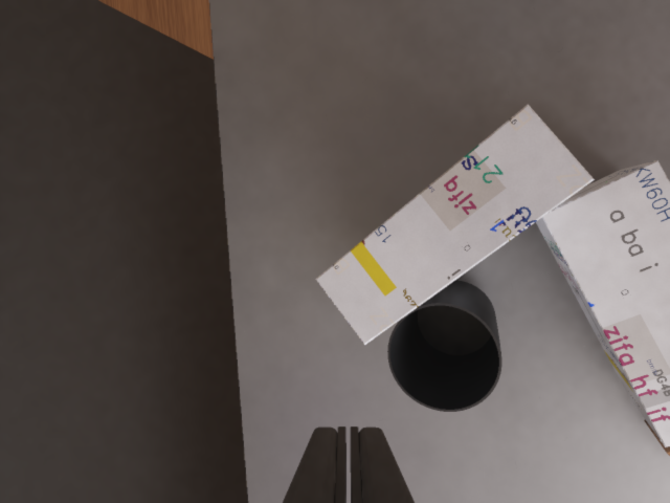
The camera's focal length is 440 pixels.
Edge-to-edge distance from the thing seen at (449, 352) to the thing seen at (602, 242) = 6.5 cm
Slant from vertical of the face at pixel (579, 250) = 90 degrees
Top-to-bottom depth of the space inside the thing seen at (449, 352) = 11.6 cm
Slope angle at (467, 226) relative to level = 0 degrees
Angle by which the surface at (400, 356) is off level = 89 degrees
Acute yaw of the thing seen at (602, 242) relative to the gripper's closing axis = 62 degrees
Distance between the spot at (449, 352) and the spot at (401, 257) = 23.6 cm
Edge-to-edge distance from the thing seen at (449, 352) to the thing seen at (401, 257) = 0.7 cm
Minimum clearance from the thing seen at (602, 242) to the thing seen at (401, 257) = 0.8 cm
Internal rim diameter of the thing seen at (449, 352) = 7.8 cm
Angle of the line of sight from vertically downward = 20 degrees
